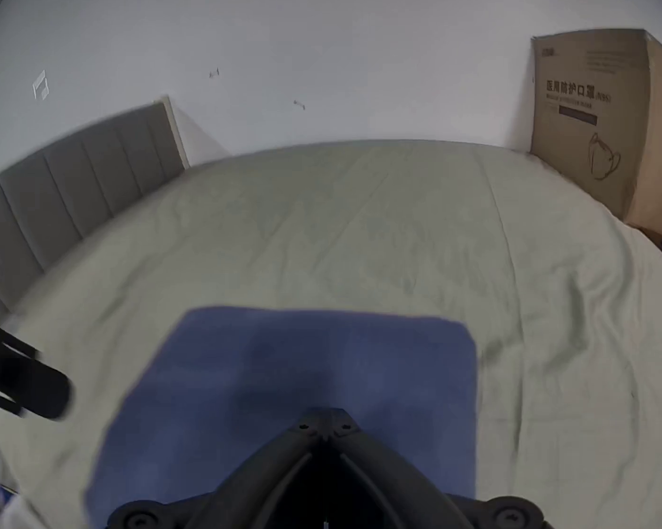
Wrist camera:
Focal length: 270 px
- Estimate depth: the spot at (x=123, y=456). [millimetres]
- Maybe 110 millimetres.
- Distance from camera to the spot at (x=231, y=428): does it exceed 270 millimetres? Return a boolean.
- false
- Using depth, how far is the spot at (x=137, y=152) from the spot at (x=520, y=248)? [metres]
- It's about 1.167 metres.
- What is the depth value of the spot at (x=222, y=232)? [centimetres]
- About 41.9 centimetres from the camera.
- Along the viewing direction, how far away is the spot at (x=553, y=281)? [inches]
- 9.5 inches from the camera.
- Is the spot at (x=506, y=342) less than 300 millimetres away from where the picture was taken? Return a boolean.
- true
